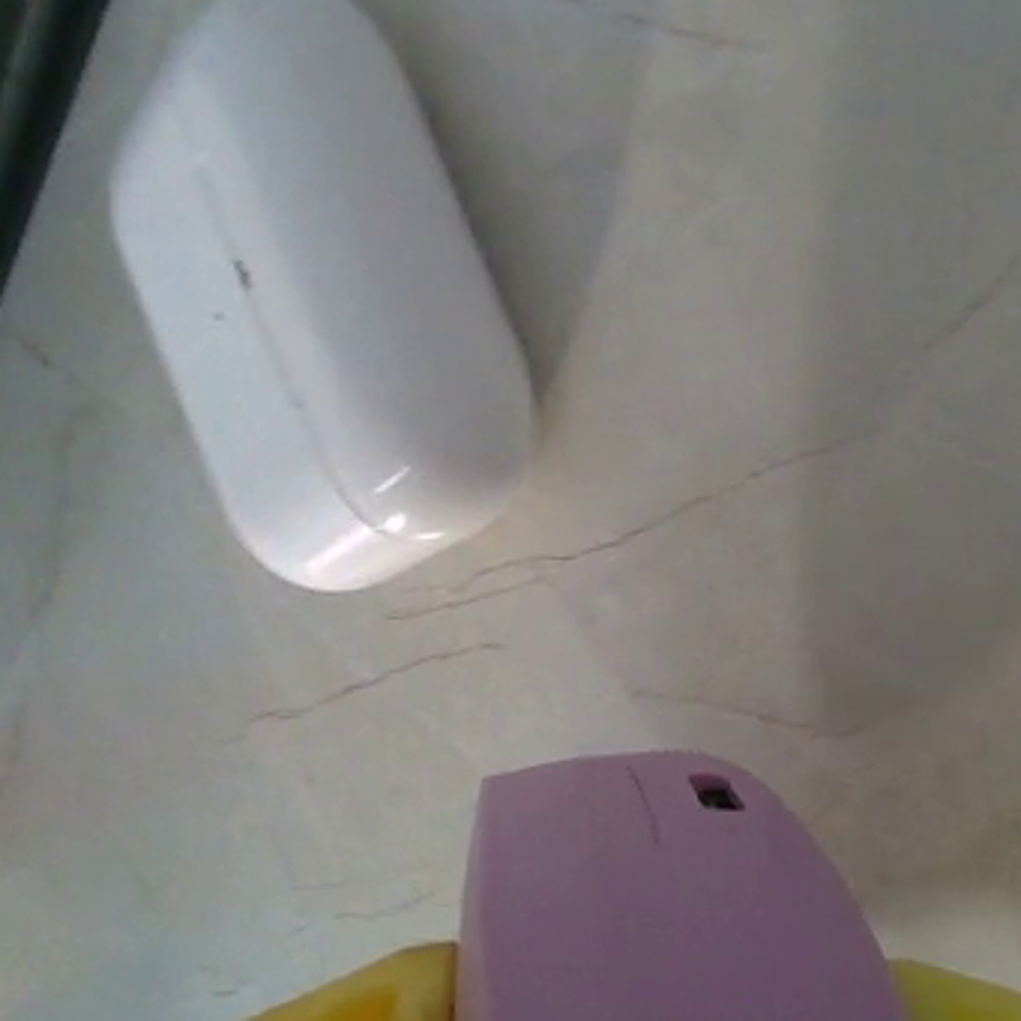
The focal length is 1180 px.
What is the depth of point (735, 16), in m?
0.098
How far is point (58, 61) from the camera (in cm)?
16.2
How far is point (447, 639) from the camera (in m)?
0.144
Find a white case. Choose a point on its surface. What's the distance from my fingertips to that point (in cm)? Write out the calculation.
Where the fingertips would meet: at (678, 1019), depth ≈ 9.3 cm
White case: at (315, 288), depth ≈ 10.9 cm
Forward = object depth - fingertip depth = 10.9 - 9.3 = 1.6 cm
Right of the fingertips ≈ -3.3 cm
Down from the fingertips ≈ -6.2 cm
Total distance = √(forward² + right² + down²) = √(1.6² + (-3.3)² + (-6.2)²) = 7.2 cm
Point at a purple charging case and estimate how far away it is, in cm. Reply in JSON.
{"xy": [693, 1007], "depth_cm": 6.9}
